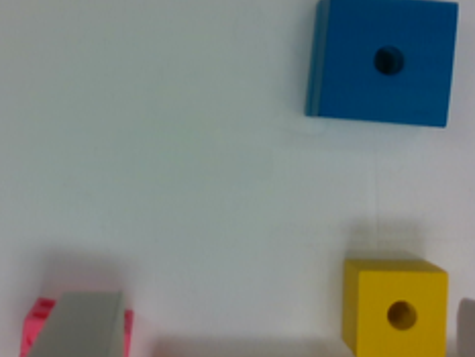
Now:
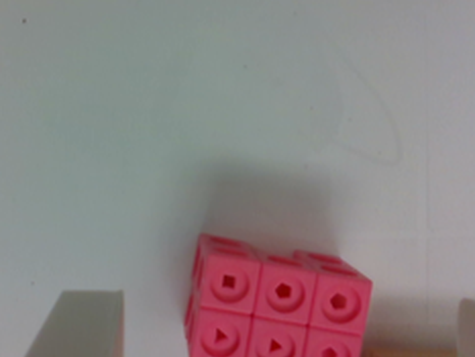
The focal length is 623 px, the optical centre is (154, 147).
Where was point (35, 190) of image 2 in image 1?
out of view
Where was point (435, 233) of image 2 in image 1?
[194, 295]
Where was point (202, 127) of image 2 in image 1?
[35, 227]
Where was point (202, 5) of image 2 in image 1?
[32, 145]
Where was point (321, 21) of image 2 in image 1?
[112, 154]
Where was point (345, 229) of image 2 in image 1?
[134, 293]
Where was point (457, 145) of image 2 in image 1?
[207, 235]
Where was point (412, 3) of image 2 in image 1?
[173, 141]
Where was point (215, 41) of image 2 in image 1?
[42, 169]
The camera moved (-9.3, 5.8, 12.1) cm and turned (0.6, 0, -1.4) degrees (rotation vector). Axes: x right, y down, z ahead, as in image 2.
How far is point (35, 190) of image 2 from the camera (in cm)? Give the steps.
Match in image 1: out of view, so can't triangulate
Depth: about 25.6 cm
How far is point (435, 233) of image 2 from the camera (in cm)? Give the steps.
Match in image 1: (194, 295)
Lens distortion: small
With the camera's turn undone = (194, 295) rotated by (-0.6, 0, 1.4) degrees = (190, 303)
Shift in x = 190 - 435 = -245 px
Pixels from centre = 190 - 154 = 36 px
Depth = (focal length * move right - pixels from centre * move ahead) / shift = (623 * (-9.3) - 36 * 12.1) / (-245) = (-5793.9 - 435.6) / (-245) = -6229.5 / (-245) = 25.4 cm
